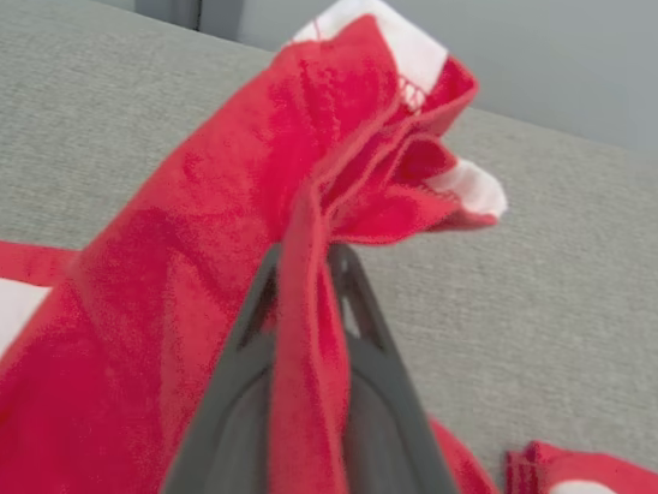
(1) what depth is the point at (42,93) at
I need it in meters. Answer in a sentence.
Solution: From the lens, the point at (42,93) is about 0.246 meters away.
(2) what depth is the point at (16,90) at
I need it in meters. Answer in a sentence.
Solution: From the lens, the point at (16,90) is about 0.243 meters away.
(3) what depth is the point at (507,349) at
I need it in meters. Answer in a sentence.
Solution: From the lens, the point at (507,349) is about 0.233 meters away.
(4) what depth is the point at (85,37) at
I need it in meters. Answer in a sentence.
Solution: From the lens, the point at (85,37) is about 0.278 meters away.
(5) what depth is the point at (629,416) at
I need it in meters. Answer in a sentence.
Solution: From the lens, the point at (629,416) is about 0.232 meters away.
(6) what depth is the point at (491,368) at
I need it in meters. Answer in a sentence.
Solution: From the lens, the point at (491,368) is about 0.227 meters away.
